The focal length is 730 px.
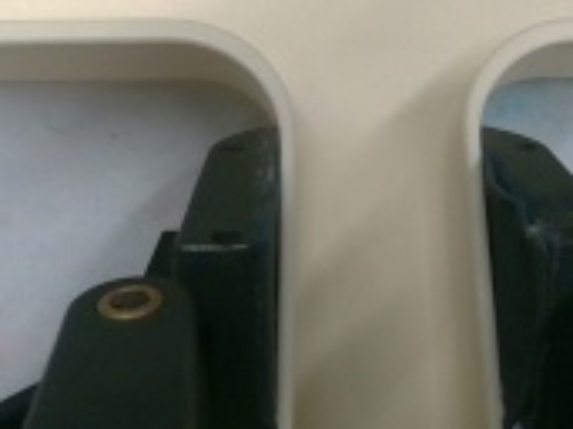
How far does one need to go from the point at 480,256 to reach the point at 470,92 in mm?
23

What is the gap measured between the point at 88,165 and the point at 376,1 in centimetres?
5.1

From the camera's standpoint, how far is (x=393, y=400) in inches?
3.77

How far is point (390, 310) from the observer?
0.323 feet

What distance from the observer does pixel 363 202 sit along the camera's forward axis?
0.336 ft

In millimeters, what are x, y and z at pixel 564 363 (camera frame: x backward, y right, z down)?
(-76, 30, 16)

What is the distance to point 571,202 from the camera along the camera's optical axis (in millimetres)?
79

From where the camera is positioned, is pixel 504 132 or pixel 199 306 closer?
pixel 199 306

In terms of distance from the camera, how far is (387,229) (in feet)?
0.332

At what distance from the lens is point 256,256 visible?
0.073 m

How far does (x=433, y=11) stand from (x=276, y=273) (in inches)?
2.09

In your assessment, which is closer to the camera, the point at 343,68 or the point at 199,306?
the point at 199,306

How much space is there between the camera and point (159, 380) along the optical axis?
2.38 inches

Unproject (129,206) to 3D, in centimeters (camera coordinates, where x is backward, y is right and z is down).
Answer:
(-11.3, -2.4, -0.1)

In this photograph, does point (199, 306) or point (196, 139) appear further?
point (196, 139)

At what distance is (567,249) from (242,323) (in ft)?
0.111

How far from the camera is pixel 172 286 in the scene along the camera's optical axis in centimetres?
7.3

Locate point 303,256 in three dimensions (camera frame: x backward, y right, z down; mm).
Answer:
(-101, 2, 6)

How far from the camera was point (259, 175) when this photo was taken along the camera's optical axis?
0.282 feet
